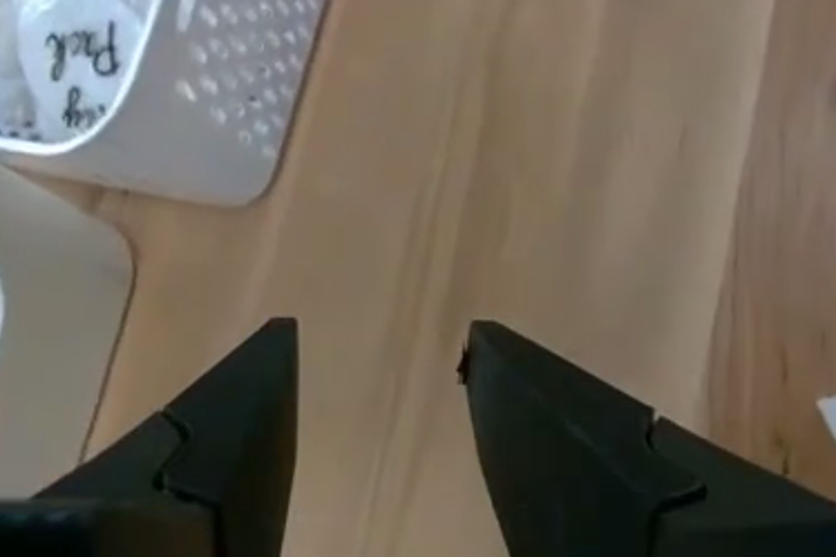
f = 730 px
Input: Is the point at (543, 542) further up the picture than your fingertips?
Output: No
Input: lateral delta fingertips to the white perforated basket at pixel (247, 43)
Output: 0.032 m left
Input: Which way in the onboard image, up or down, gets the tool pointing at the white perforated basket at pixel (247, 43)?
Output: Up
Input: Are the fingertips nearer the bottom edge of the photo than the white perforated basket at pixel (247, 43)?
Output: Yes
